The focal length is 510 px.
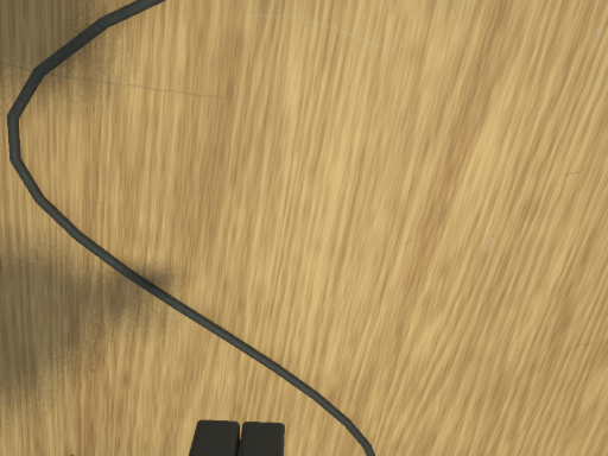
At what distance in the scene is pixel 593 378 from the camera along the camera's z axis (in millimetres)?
257

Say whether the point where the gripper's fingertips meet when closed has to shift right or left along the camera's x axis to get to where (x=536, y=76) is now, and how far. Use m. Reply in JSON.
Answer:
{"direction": "right", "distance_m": 0.107}

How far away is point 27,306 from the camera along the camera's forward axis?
0.245m

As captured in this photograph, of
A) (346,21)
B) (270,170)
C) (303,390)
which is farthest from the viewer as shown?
(303,390)

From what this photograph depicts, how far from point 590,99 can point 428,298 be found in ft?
0.355

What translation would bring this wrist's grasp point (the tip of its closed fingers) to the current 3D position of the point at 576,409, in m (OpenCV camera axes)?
(0.156, 0.043, 0.139)

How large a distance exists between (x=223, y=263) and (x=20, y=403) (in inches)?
5.43

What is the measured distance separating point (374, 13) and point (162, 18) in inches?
3.21

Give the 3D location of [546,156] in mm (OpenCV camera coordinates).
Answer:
(102, -30, 215)

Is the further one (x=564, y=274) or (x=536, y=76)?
(x=564, y=274)

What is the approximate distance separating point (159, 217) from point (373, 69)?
0.365 feet

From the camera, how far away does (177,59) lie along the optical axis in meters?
0.202

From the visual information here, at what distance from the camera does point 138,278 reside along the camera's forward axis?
9.24 inches

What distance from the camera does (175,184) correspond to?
0.222 metres

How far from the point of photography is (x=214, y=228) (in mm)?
229

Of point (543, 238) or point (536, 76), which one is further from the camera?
point (543, 238)

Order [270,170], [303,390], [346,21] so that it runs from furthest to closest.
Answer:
[303,390] > [270,170] > [346,21]

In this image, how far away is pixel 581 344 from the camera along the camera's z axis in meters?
0.250

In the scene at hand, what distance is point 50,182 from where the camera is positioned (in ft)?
0.728

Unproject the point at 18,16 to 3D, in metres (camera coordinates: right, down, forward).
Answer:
(-0.110, -0.081, 0.197)

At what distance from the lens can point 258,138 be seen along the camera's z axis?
21.4 centimetres

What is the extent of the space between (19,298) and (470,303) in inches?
8.44

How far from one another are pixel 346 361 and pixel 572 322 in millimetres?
110

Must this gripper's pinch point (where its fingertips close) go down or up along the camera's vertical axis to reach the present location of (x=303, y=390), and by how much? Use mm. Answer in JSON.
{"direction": "down", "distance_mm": 31}

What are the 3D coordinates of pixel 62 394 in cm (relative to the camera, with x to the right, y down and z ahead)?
(-12.5, 8.6, 26.5)

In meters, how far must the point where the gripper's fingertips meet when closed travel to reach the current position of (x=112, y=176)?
0.137

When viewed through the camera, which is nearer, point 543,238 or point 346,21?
point 346,21
